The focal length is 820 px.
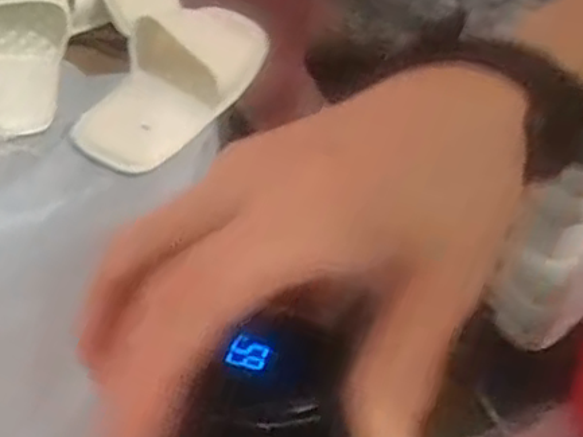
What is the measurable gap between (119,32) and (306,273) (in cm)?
58.2

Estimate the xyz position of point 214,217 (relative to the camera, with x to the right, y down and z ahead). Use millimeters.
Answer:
(-22, -1, 233)

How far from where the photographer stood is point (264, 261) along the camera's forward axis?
228 millimetres

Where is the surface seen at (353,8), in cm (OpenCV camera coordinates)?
(8.0, -29.1, 115.0)

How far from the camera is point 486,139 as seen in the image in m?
0.263

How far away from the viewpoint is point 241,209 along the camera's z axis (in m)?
0.234

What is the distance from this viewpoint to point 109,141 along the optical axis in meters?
0.627

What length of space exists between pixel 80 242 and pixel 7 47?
24.9 cm

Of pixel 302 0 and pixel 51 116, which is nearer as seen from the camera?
pixel 51 116

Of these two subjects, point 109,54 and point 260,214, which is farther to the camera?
point 109,54

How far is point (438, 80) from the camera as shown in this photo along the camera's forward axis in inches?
10.81

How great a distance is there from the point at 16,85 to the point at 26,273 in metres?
0.210

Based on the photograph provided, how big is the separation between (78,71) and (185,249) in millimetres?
525

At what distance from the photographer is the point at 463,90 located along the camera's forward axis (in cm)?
27.1

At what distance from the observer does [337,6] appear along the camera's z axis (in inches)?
44.79

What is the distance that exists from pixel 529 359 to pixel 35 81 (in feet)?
1.674

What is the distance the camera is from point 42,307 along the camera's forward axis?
19.76 inches

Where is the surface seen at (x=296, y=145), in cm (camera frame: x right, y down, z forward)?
(0.1, -2.2, 25.1)

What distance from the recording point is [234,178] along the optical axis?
24.2 centimetres

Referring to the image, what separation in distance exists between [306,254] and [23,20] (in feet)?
1.935

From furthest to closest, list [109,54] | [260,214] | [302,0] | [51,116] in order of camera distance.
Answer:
1. [302,0]
2. [109,54]
3. [51,116]
4. [260,214]

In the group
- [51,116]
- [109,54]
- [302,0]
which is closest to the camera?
[51,116]

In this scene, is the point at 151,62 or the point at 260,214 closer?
the point at 260,214
